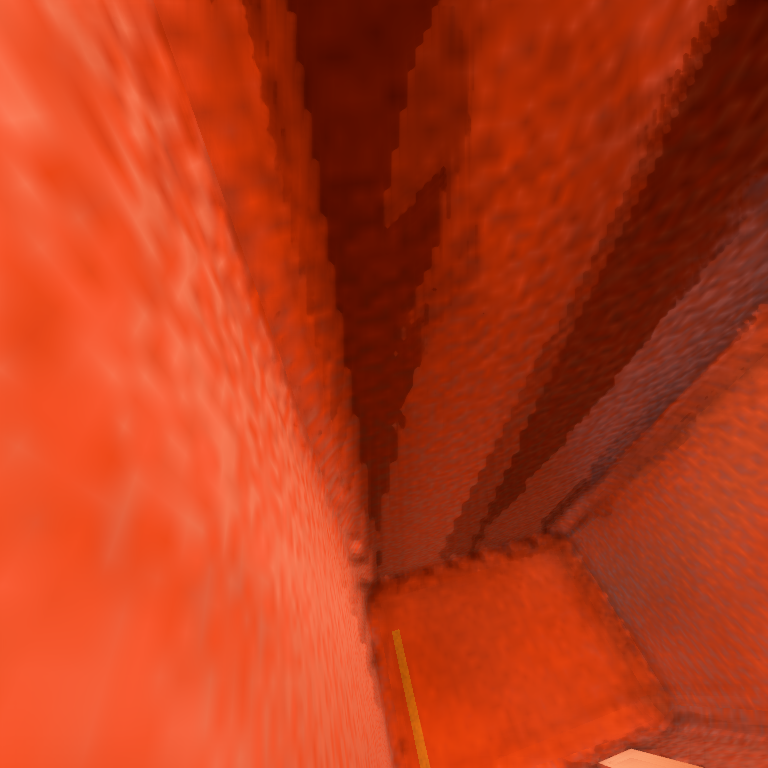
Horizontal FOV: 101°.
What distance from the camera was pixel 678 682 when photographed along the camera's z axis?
348 mm

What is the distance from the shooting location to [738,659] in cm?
28.3

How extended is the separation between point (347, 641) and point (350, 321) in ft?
0.602

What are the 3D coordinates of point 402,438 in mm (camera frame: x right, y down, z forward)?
(13, 37, 211)

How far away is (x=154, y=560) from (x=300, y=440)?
0.113 metres

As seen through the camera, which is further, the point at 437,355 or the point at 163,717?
the point at 437,355

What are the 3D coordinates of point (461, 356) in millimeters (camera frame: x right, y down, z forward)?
(42, -15, 169)

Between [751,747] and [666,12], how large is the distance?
49.3 cm

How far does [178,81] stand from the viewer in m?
0.065

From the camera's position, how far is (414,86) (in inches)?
3.46

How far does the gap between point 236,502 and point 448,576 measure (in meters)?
0.506

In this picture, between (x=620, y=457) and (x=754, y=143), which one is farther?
(x=620, y=457)

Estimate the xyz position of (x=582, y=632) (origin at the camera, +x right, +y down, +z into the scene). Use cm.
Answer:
(26.9, 33.7, 42.2)

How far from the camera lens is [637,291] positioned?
0.549ft

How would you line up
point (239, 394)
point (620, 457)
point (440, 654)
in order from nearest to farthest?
1. point (239, 394)
2. point (620, 457)
3. point (440, 654)

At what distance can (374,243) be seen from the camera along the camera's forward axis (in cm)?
11.5

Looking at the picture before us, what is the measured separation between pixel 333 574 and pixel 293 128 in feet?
0.668

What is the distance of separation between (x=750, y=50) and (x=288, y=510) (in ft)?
0.698

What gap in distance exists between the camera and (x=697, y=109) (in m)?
0.110

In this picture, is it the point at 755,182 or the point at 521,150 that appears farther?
the point at 755,182

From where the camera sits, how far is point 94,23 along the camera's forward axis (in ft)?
0.145

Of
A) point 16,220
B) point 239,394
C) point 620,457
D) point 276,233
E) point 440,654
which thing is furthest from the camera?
point 440,654

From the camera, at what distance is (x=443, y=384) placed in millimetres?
182
